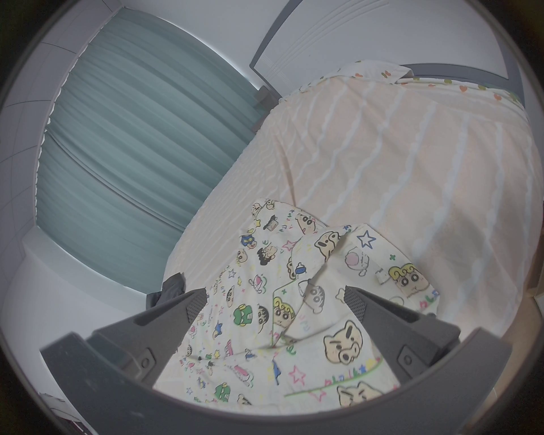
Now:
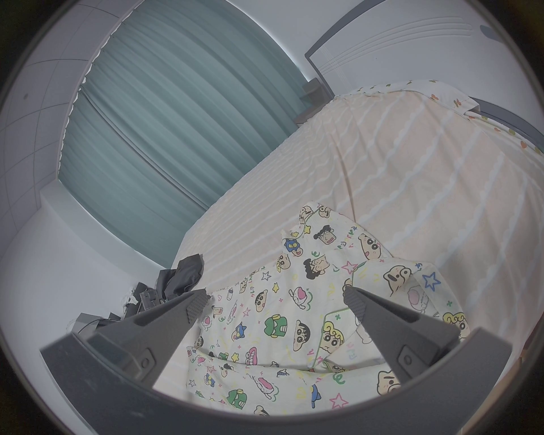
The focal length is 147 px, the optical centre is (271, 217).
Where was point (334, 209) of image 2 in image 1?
[278, 200]
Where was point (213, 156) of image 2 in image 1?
[181, 177]
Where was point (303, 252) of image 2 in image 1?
[257, 243]
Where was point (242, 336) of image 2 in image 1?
[220, 332]
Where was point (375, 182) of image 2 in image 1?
[310, 167]
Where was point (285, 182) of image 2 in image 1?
[243, 187]
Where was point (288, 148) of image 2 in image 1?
[246, 156]
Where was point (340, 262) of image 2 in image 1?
[281, 242]
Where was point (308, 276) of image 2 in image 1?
[261, 263]
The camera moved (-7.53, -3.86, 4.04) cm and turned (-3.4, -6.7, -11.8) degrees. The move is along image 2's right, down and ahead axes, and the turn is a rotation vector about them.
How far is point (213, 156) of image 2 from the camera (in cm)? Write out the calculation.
In image 1: (181, 177)
Lens distortion: too large to triangulate
Estimated depth: about 138.7 cm
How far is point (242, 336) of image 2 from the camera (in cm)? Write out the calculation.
In image 1: (220, 332)
Lens distortion: too large to triangulate
Estimated depth: about 27.8 cm
